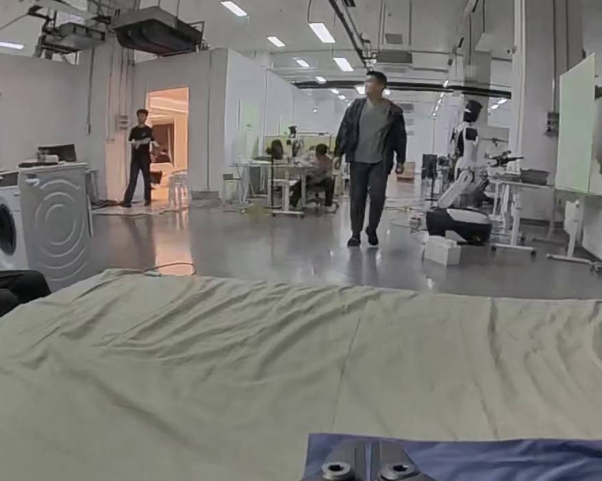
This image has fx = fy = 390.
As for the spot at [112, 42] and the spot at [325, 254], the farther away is the spot at [112, 42].
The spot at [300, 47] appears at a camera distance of 7.6 m.
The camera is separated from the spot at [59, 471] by 0.4 m.
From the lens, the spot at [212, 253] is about 3.7 m away.
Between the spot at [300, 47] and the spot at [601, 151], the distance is 6.3 m.
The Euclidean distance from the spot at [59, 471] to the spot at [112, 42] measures 8.0 m.
